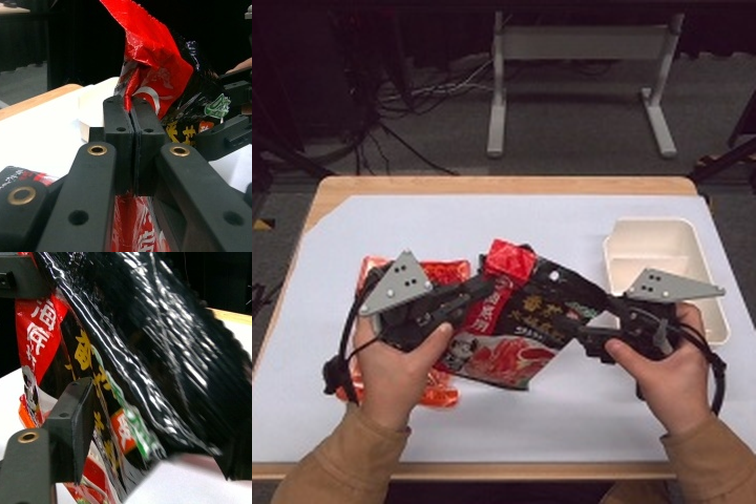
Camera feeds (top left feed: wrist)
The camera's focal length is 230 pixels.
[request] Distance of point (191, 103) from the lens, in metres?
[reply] ~0.148 metres
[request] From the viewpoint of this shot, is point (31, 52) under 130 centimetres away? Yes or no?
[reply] no
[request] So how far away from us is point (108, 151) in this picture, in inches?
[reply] ~3.0 inches
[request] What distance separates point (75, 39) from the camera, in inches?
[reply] ~55.8 inches
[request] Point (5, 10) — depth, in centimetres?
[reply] ~119.9 centimetres
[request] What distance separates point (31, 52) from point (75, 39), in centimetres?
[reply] ~123.4 centimetres
